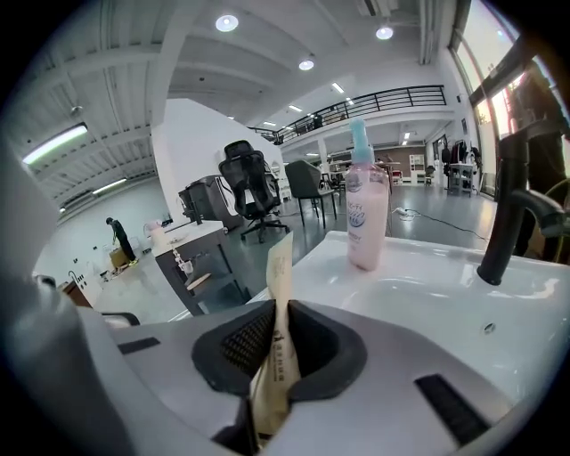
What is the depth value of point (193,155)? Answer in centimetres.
That's 242.6 cm.
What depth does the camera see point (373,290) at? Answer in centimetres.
Depth: 14.2 cm.
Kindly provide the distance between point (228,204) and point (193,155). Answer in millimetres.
Best guess: 1597 mm.
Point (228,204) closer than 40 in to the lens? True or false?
False.
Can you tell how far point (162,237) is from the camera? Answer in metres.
That's 0.504 m.
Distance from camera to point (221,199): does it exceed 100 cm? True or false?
True.
